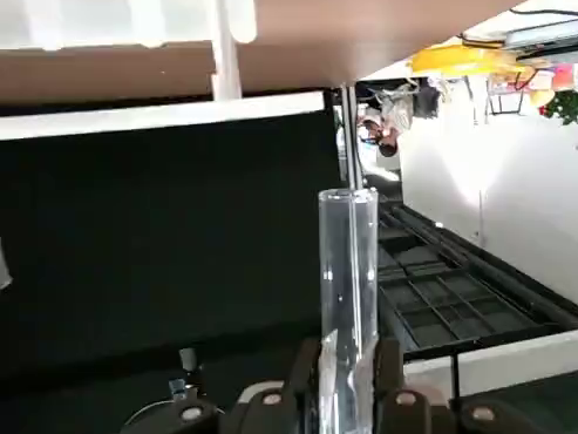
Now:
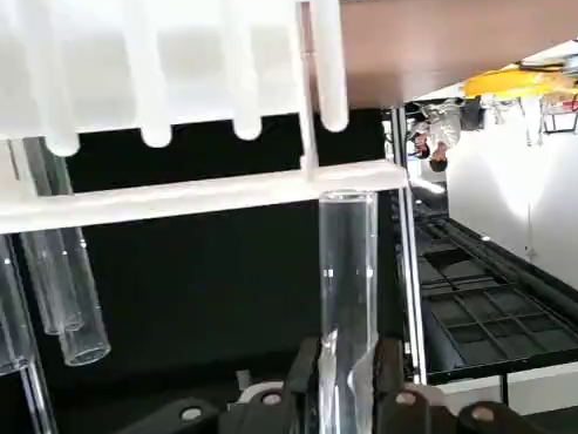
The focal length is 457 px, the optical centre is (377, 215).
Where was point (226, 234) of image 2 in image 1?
[170, 215]
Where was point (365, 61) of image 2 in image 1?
[304, 25]
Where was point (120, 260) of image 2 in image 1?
[52, 244]
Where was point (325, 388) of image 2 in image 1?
moved
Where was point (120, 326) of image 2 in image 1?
[54, 314]
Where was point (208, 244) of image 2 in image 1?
[150, 226]
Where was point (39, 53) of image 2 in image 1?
out of view
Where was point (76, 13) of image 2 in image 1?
out of view
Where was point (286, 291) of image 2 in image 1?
[234, 274]
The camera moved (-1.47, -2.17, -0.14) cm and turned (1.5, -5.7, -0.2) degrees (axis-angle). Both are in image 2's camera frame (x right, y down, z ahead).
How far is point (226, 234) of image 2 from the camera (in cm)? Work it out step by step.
Match in image 1: (170, 215)
Lens distortion: small
Without the rotation = (170, 215) rotated by (-1.5, 5.7, 0.2) degrees = (223, 226)
Parallax in y = 226 - 234 = -8 px, too small to triangulate
Depth by eye ≈ 137.4 cm
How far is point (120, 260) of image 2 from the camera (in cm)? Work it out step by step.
Match in image 1: (52, 244)
Lens distortion: small
Without the rotation = (52, 244) rotated by (-1.5, 5.7, 0.2) degrees = (115, 253)
Parallax in y = 253 - 260 = -7 px, too small to triangulate
Depth by eye ≈ 132.9 cm
